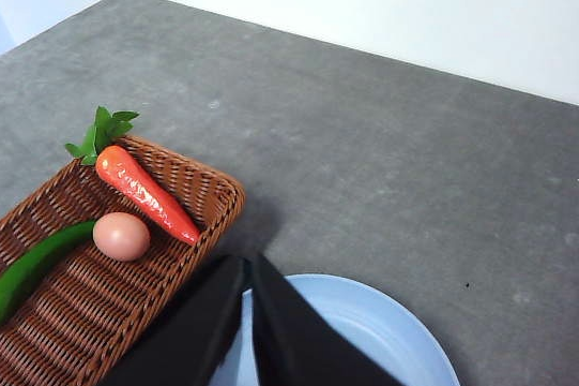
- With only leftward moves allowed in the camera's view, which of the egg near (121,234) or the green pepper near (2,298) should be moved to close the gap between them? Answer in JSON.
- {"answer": "the egg"}
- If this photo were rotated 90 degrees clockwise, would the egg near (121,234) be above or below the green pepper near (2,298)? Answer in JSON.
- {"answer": "below"}
